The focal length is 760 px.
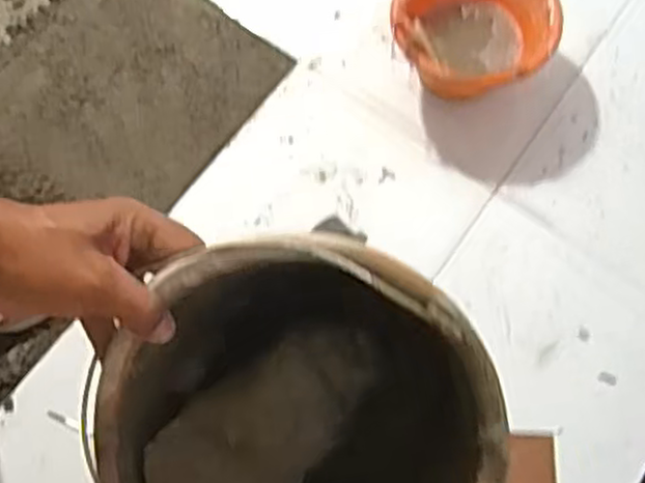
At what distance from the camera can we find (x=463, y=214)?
4.105 ft

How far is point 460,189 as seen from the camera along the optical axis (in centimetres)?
125.9

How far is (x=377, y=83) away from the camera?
1.294 meters

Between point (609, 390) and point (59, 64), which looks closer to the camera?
point (609, 390)

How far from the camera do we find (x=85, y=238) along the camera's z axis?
0.429 metres

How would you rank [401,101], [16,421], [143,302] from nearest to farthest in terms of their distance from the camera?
[143,302]
[16,421]
[401,101]

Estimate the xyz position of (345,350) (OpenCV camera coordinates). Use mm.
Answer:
(15, 69, 498)

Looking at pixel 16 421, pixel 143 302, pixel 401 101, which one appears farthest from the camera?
pixel 401 101

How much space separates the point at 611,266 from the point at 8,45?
1.115m

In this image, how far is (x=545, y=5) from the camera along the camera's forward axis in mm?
1180

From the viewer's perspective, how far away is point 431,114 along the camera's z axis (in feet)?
4.197

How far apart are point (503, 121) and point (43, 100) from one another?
31.18 inches

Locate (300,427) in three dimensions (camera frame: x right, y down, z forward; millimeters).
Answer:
(-14, 116, 493)

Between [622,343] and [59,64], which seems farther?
[59,64]

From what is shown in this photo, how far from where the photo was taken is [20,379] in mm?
1166

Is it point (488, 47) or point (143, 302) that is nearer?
point (143, 302)

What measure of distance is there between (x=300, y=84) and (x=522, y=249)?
0.466 m

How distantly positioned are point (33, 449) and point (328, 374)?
79.9cm

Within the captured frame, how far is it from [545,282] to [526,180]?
169mm

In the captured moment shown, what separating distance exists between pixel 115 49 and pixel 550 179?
0.783 meters

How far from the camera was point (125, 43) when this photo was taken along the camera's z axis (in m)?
1.325

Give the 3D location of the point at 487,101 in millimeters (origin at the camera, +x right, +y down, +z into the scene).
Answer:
(281, -239, 1271)

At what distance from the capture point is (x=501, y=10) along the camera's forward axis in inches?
48.30
